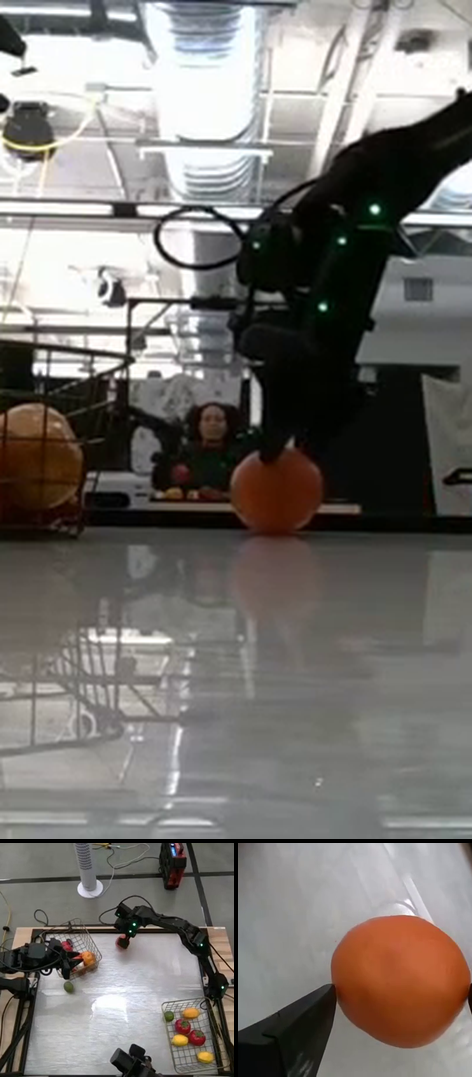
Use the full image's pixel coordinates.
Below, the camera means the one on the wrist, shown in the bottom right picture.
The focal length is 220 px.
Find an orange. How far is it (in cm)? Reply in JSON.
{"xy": [398, 977], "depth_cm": 9.7}
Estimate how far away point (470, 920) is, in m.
0.160
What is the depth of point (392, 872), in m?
0.167
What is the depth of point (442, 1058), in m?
0.168
